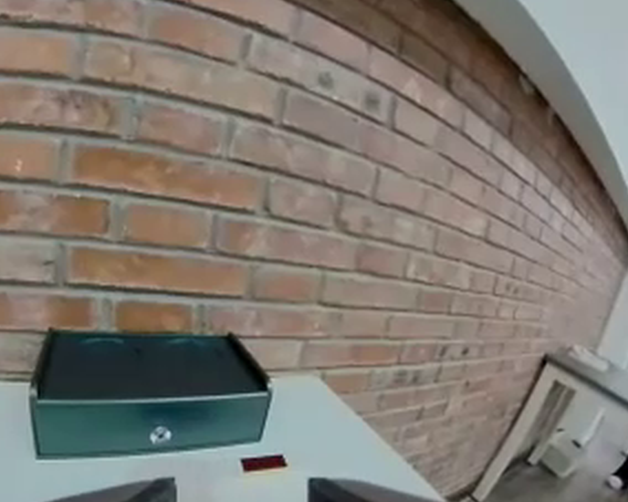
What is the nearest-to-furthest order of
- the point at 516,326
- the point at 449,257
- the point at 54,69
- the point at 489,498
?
the point at 54,69 < the point at 449,257 < the point at 516,326 < the point at 489,498

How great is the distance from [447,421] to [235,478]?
2.996 ft

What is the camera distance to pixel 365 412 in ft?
2.21

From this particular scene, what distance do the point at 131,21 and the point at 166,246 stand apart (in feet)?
0.89

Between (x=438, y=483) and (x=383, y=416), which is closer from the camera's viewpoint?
(x=383, y=416)

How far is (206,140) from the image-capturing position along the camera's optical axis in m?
0.39

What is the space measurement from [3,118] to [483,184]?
0.82 metres

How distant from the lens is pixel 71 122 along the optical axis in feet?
0.99

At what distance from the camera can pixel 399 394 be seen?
2.375 feet

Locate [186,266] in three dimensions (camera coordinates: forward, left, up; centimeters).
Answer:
(40.5, 16.0, -1.7)

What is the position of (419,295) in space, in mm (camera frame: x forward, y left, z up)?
(669, -212, -84)

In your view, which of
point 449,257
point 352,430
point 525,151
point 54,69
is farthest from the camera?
point 525,151

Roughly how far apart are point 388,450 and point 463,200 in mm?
507

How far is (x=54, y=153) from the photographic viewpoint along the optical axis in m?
0.30

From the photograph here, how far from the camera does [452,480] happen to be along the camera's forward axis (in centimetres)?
113.6

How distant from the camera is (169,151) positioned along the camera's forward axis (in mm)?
368

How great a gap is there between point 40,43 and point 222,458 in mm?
499

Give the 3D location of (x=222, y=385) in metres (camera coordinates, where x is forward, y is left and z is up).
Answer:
(0.327, 0.096, -0.144)

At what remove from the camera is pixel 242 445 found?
332 mm

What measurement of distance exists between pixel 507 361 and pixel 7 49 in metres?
1.36

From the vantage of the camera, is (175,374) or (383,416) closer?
(175,374)

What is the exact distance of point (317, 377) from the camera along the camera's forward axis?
57.0cm

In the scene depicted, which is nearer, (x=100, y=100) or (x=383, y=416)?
(x=100, y=100)
